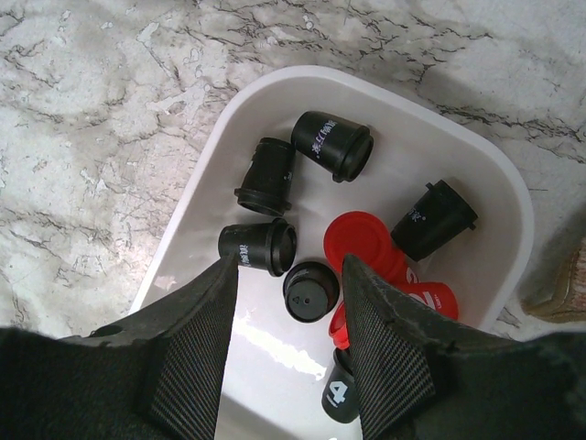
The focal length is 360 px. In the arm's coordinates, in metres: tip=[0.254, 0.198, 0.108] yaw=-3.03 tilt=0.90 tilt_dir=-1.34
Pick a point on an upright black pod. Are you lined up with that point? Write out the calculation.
Upright black pod: pixel (311, 291)
Spot straight below the gripper: (307, 250)
Gap right in the picture: about 0.007 m
Gap up in the picture: about -0.021 m
Picture right, in the arm's axes = (cos(yaw), sin(yaw)) = (cos(-3.03), sin(-3.03)) = (-0.994, -0.111)
Picture up, in the arm's axes = (-sin(yaw), cos(yaw)) = (0.111, -0.994)
Move = gap right * picture right + gap up * picture up = 0.007 * (-0.994, -0.111) + (-0.021) * (0.111, -0.994) = (-0.009, 0.020) m
Goal = tip + move = (0.254, 0.198) + (-0.009, 0.020) = (0.245, 0.218) m
Distance to move = sqrt((-0.009)^2 + 0.020^2) = 0.022 m
Lined up (within 0.02 m)? 0.022 >= 0.02, so no
